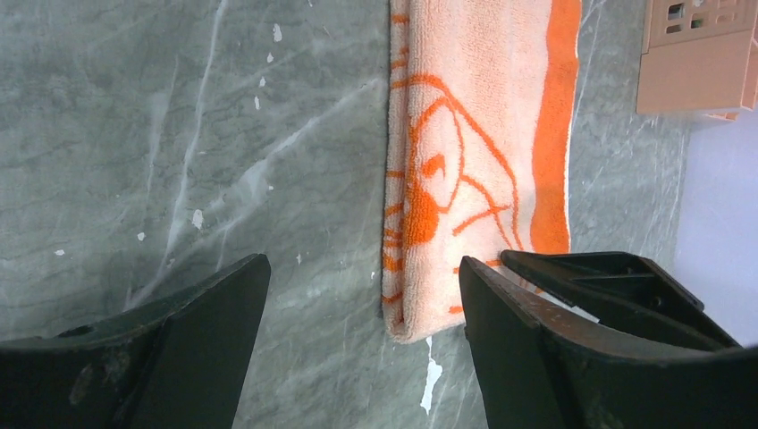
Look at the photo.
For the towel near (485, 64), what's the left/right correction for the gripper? My estimate is 65 mm right.
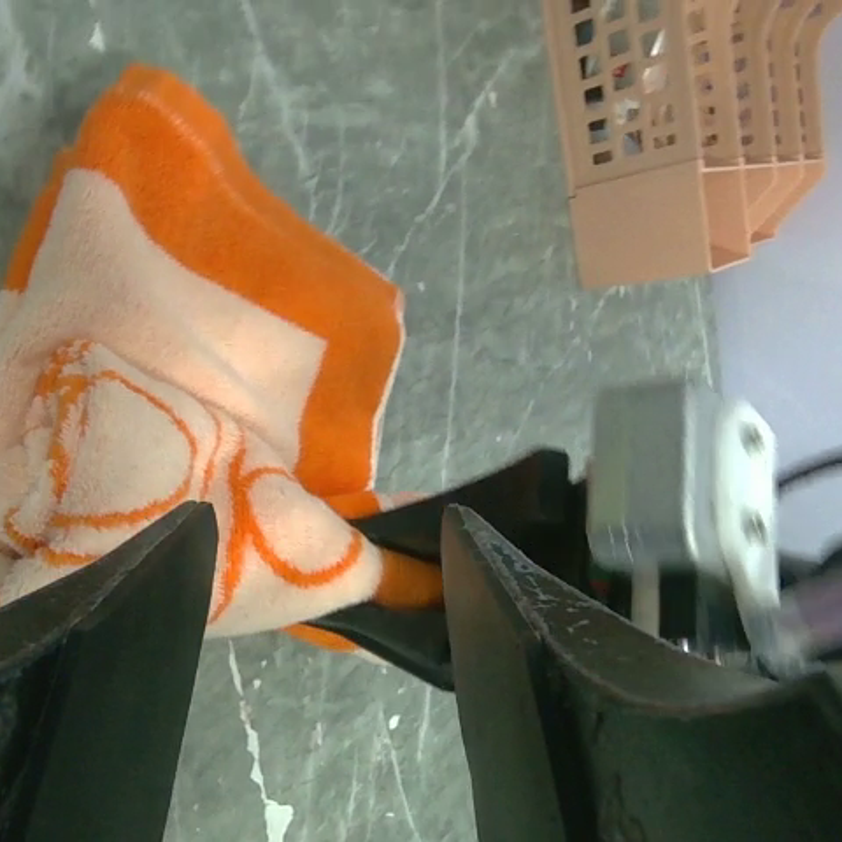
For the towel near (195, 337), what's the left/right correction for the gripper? My estimate is 52 mm left.
